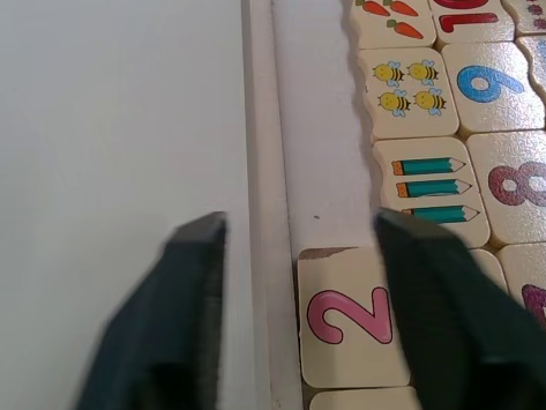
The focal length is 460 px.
(1) Depth estimate for the surface at [273, 58], please.
(1) 159 mm
(2) 277 mm
Solution: (1)
(2) Depth estimate for the surface at [406, 28], please.
(1) 159 mm
(2) 290 mm
(3) 529 mm
Solution: (1)
(3) From the camera's point of view, which is nearer: the surface at [96, 46] or the surface at [212, 217]?
(1) the surface at [212, 217]
(2) the surface at [96, 46]
Solution: (1)
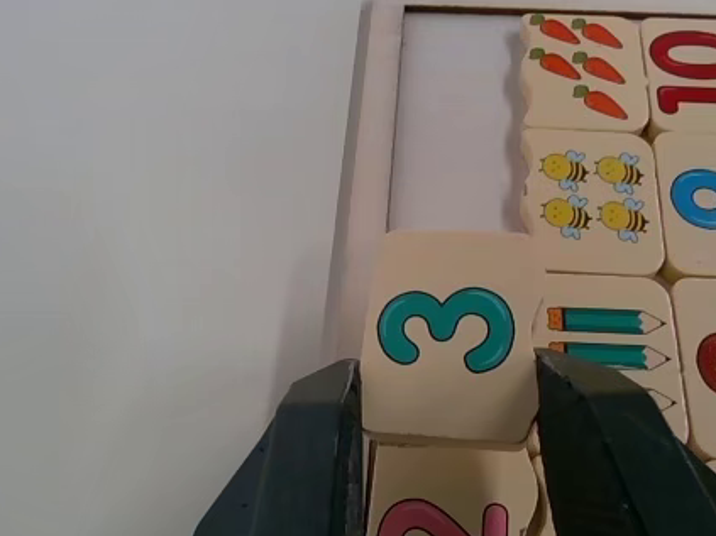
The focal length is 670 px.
(4) Depth estimate for the surface at [691, 141], please.
(1) 73 mm
(2) 102 mm
(3) 144 mm
(4) 202 mm
Solution: (3)
(5) Depth estimate for the surface at [528, 41], please.
(1) 162 mm
(2) 75 mm
(3) 35 mm
Solution: (1)
(6) From the camera's point of view, which is nearer: the surface at [290, 492] or the surface at [190, 339]?
(1) the surface at [190, 339]
(2) the surface at [290, 492]
Solution: (2)
